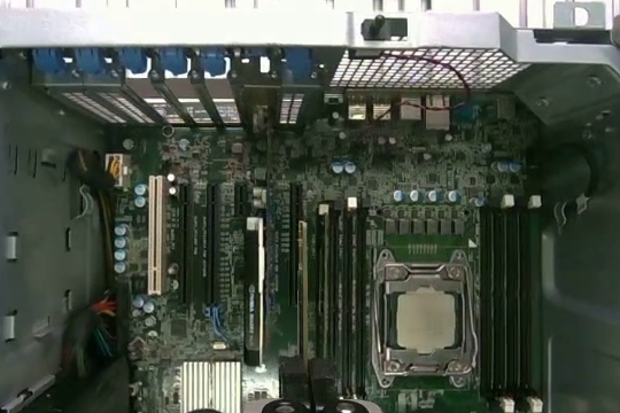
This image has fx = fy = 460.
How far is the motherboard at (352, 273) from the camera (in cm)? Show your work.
True size ≈ 31.5 cm
Opposite edges: (116, 277), (536, 270)
Apparent size = √((536 − 116)² + (277 − 270)²) = 420 px
Distance from the camera = focal length × true size / apparent size = 460 × 31.5 / 420 = 34.5 cm
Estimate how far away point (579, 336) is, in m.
0.303
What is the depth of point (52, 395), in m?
0.237
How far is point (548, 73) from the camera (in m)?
0.262
